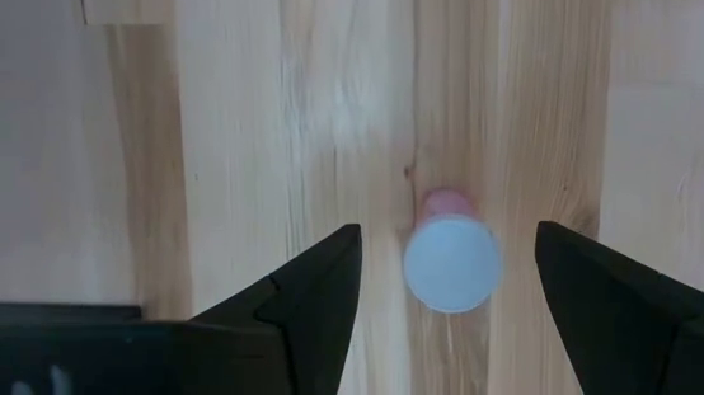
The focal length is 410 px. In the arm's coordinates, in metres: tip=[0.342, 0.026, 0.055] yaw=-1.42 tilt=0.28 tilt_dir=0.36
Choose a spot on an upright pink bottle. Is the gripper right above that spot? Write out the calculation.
Upright pink bottle: pixel (451, 261)
Going straight down, the gripper lands at: (448, 241)
Error right in the image ≈ 0.000 m
Error up in the image ≈ -0.005 m
Image right, in the arm's axes = (cos(yaw), sin(yaw)) = (cos(-1.42), sin(-1.42)) = (0.150, -0.989)
Image up, in the arm's axes = (-sin(yaw), cos(yaw)) = (0.989, 0.150)
Move = error right × image right + error up × image up = 0.000 × (0.150, -0.989) + (-0.005) × (0.989, 0.150) = (-0.005, -0.001) m
New position = tip + move = (0.342, 0.026) + (-0.005, -0.001) = (0.337, 0.025) m
Distance to move = √((-0.005)² + (-0.001)²) = 0.005 m
Lined up (within 0.02 m)? 0.005 < 0.02, so yes
